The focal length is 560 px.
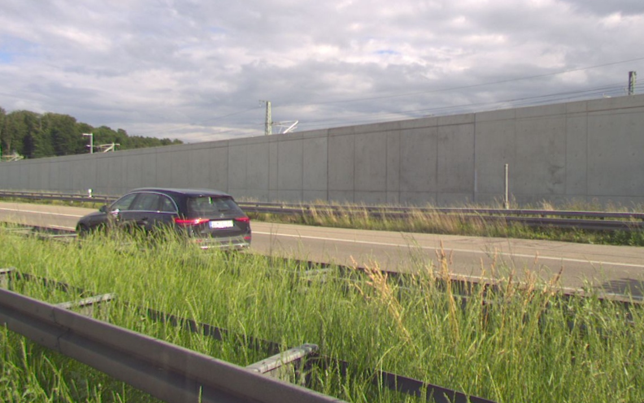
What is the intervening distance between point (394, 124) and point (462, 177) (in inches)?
200

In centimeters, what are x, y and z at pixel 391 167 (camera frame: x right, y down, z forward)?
(383, -179, 3056)

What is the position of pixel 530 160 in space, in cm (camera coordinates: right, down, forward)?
(947, -179, 2487)

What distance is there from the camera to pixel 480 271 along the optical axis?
33.9ft

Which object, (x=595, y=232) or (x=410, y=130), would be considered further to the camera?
(x=410, y=130)

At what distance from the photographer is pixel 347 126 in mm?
32856

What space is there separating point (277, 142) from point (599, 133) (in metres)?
20.5

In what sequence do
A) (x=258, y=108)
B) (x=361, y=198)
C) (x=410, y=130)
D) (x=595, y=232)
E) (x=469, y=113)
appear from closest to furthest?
(x=595, y=232) < (x=469, y=113) < (x=410, y=130) < (x=361, y=198) < (x=258, y=108)

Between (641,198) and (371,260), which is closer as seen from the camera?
(371,260)

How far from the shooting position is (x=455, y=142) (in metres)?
27.6

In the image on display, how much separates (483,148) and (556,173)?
12.5 ft

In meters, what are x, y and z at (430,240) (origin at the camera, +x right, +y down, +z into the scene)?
(3.45, 1.19, 17.62)

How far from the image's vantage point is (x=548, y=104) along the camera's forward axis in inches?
953

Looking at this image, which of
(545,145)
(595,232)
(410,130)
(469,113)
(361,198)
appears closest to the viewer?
(595,232)

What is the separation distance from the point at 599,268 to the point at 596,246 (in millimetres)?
5682

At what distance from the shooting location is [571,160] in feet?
77.1

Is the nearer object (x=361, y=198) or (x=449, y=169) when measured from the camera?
(x=449, y=169)

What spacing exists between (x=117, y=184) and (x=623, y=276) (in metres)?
48.7

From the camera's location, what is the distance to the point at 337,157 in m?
33.4

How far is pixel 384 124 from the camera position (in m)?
30.8

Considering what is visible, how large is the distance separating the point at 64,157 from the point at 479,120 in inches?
1833

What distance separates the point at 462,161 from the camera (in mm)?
27333

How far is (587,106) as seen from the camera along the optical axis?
23.0 m
